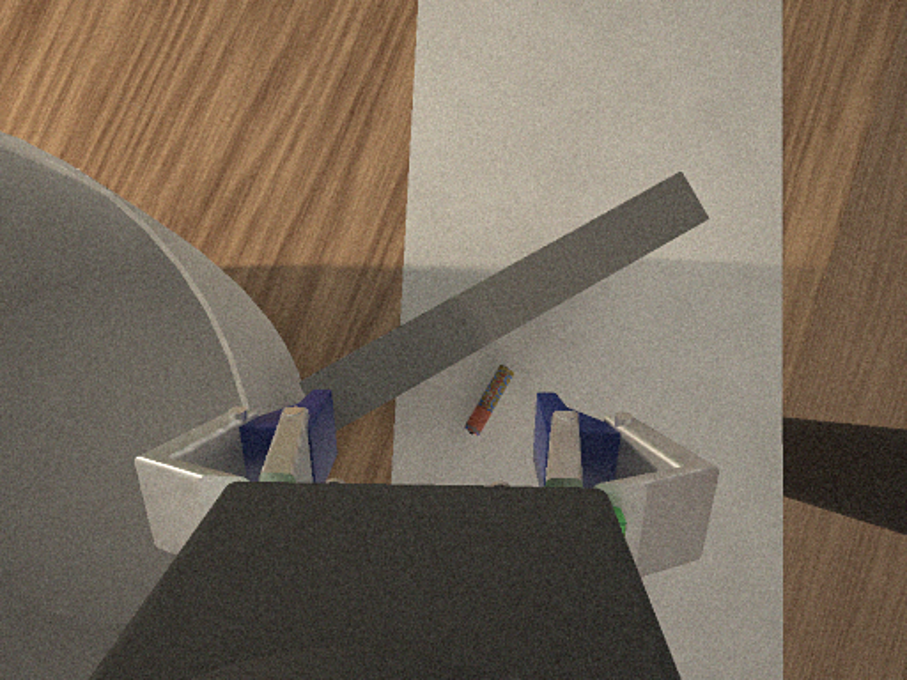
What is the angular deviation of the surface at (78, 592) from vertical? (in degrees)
90
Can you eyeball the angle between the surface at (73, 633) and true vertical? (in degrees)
14
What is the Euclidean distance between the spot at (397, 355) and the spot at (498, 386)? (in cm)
13.6
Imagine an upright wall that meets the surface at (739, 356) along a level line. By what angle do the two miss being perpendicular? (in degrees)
0
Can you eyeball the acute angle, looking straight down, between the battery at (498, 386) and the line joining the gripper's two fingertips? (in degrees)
60
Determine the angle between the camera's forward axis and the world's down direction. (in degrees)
6
